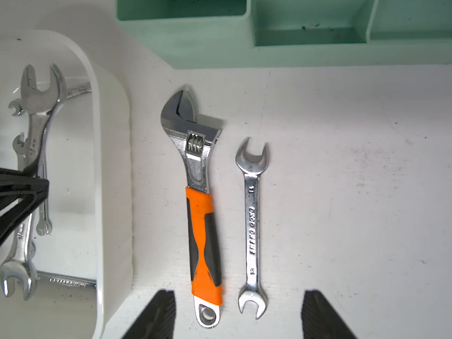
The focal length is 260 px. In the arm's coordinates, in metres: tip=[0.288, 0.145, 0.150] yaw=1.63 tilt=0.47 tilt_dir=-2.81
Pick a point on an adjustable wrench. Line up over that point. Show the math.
Adjustable wrench: at (194, 138)
Where the gripper would land: (253, 216)
Gap right in the image ≈ -0.052 m
Gap up in the image ≈ 0.064 m
Image right, in the arm's axes = (cos(yaw), sin(yaw)) = (cos(1.63), sin(1.63)) = (-0.059, 0.998)
Image up, in the arm's axes = (-sin(yaw), cos(yaw)) = (-0.998, -0.059)
Move = gap right × image right + gap up × image up = -0.052 × (-0.059, 0.998) + 0.064 × (-0.998, -0.059) = (-0.061, -0.056) m
New position = tip + move = (0.288, 0.145) + (-0.061, -0.056) = (0.227, 0.089) m
Length of the move = √((-0.061)² + (-0.056)²) = 0.083 m
Lined up already (within 0.02 m)? 0.083 ≥ 0.02, so no
